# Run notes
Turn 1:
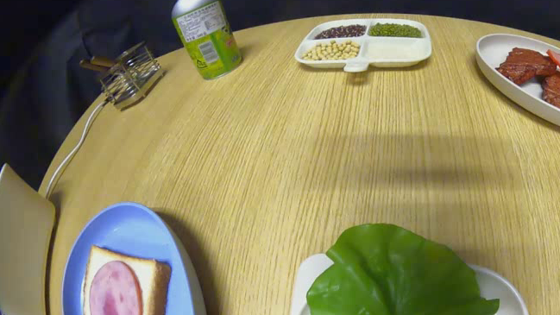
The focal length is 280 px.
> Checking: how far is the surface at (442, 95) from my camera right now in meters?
around 0.236m
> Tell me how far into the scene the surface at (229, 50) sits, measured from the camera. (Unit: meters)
around 0.378m
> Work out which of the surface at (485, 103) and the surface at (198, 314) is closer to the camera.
the surface at (198, 314)
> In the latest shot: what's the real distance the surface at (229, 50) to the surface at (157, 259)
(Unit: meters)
around 0.311m
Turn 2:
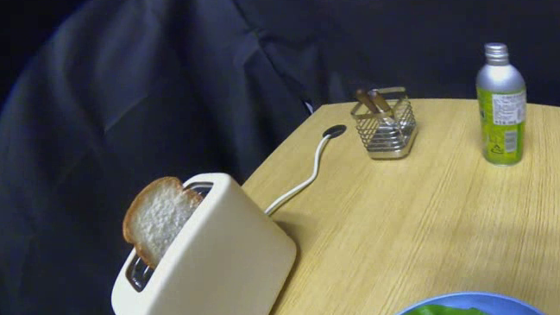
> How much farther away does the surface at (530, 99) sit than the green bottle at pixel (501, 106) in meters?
around 0.196m
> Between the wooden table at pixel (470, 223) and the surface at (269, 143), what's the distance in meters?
around 0.884m
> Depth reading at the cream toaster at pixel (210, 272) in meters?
around 0.267m
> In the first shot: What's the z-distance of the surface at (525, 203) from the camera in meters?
around 0.139m
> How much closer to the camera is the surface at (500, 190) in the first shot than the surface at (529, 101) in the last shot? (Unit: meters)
0.307m
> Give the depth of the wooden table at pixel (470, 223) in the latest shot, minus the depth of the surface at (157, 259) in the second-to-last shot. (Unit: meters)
0.067m
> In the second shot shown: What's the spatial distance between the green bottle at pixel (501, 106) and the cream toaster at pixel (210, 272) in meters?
around 0.393m
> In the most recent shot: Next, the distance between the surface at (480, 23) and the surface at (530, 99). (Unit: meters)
around 0.240m
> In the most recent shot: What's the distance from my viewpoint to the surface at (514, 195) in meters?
around 0.264m
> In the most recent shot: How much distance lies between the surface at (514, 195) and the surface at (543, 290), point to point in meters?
around 0.156m
